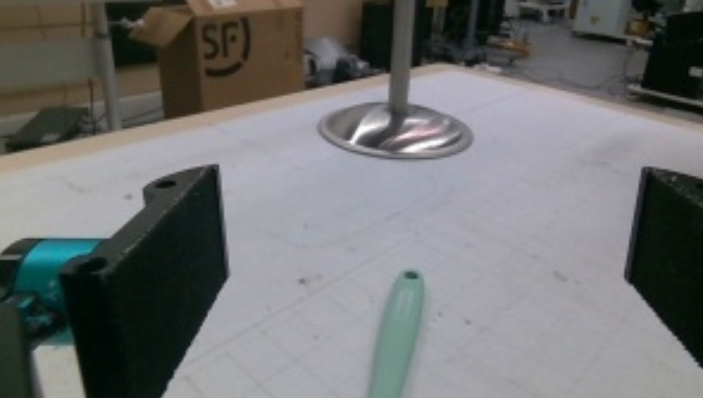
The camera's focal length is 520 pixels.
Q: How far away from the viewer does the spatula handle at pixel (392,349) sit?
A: 237 mm
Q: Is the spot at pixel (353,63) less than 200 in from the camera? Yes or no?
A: yes
